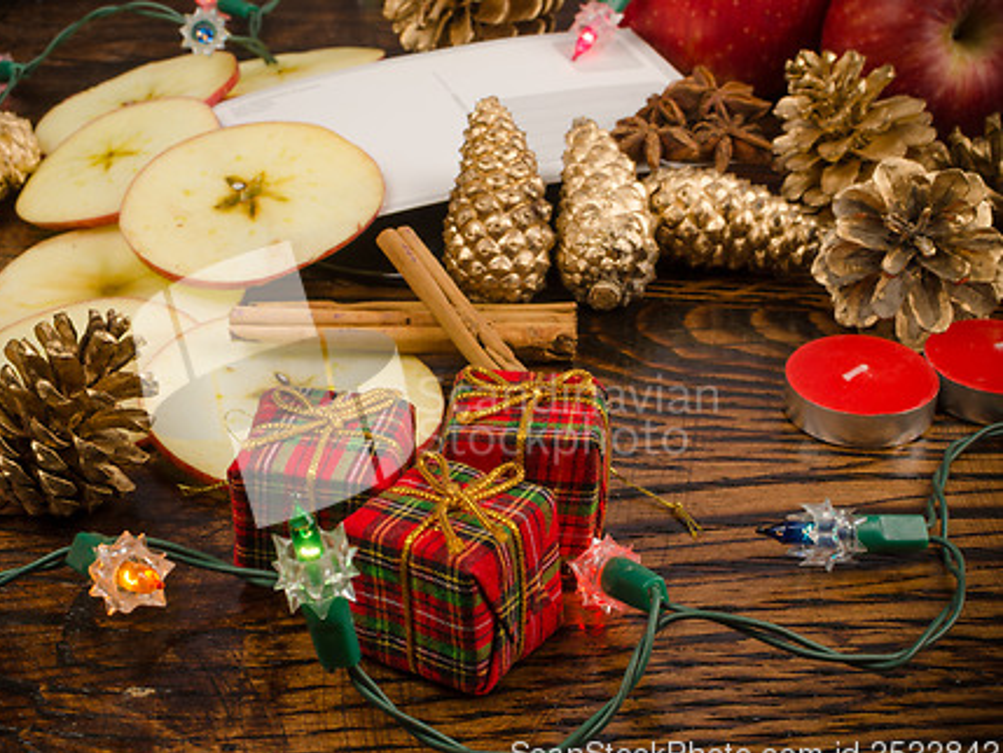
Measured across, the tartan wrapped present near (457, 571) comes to 4.3 cm.
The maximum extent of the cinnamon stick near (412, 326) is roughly 9.1 cm.
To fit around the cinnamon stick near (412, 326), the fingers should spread 1.4 cm.
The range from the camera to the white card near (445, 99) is 53.2 cm.
